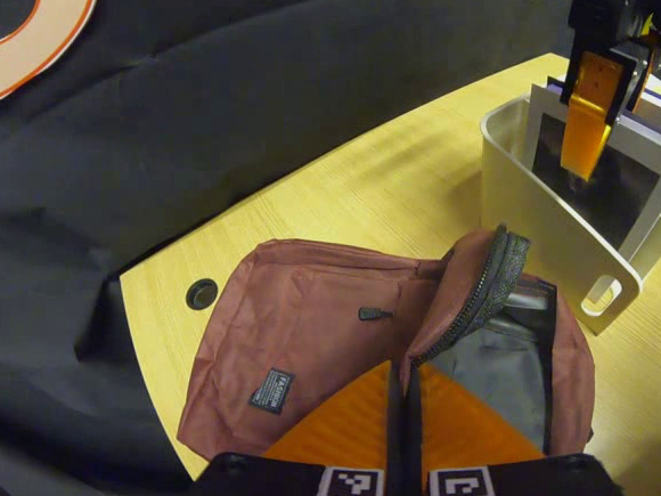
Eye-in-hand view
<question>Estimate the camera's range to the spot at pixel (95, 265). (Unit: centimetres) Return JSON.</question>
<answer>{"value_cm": 53.8}</answer>
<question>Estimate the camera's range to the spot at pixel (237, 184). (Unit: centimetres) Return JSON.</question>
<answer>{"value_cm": 57.9}</answer>
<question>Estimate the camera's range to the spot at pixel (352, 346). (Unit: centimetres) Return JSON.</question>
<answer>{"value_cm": 34.4}</answer>
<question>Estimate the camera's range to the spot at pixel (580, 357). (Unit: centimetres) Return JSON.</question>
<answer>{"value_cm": 28.6}</answer>
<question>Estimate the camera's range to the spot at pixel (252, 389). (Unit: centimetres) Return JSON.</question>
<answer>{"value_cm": 32.7}</answer>
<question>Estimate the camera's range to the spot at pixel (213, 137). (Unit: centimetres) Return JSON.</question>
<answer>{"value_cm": 47.0}</answer>
